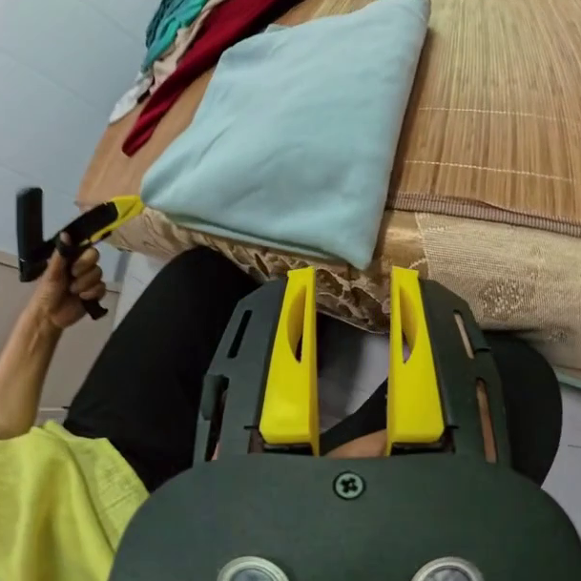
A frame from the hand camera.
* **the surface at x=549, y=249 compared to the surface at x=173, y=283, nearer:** surface at x=549, y=249
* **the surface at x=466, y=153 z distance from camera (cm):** 21.8
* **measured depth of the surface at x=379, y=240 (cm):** 26.2
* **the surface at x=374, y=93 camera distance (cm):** 23.3
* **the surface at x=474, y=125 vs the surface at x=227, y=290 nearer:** surface at x=474, y=125
